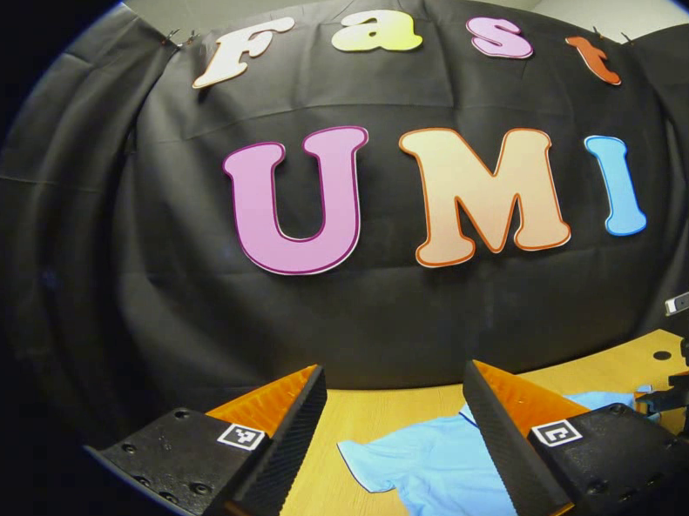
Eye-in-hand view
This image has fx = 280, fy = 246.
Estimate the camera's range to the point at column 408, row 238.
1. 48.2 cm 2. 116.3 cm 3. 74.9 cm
1

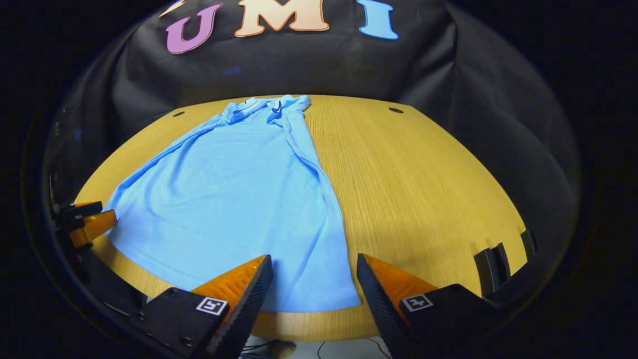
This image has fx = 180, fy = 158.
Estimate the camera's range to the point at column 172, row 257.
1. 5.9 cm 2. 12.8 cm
2

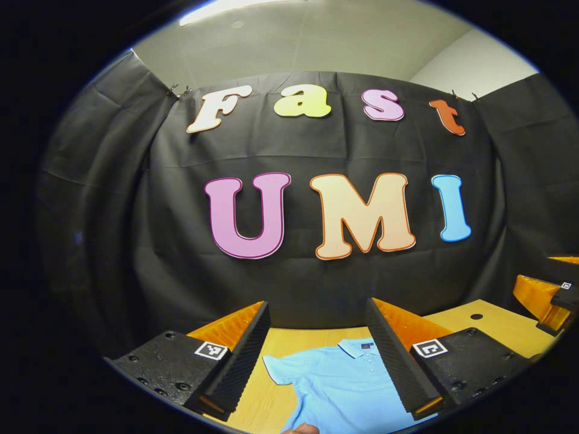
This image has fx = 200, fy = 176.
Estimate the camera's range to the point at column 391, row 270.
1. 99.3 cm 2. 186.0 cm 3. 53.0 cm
3

